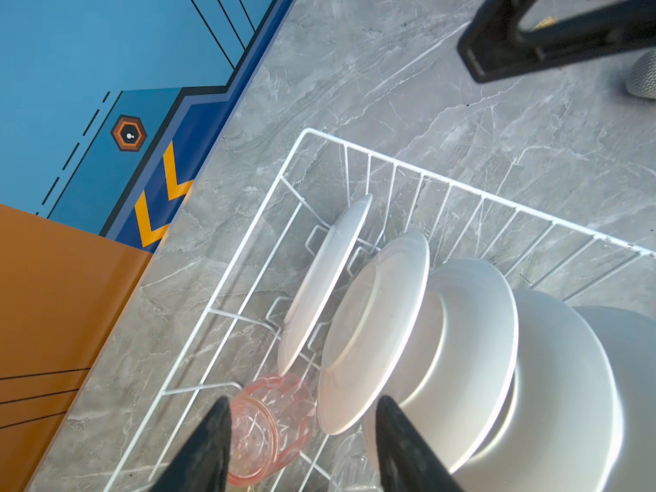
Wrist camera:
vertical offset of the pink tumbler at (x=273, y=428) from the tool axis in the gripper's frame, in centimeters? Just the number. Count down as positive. 14.3
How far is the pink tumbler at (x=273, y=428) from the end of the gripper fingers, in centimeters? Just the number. 17.0
